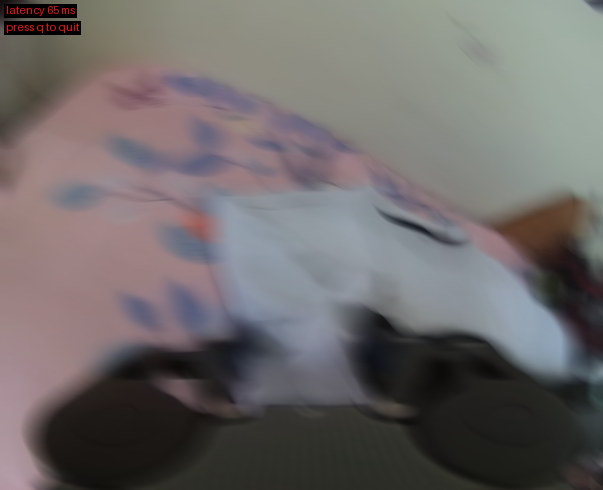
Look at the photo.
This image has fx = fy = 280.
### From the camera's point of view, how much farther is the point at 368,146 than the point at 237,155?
60 millimetres

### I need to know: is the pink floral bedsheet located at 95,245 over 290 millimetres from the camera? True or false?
false

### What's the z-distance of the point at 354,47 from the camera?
212 millimetres

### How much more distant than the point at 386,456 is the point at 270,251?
154 millimetres

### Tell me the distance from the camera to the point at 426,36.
190 millimetres

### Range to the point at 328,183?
316 millimetres

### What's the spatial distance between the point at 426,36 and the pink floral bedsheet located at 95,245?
332 millimetres

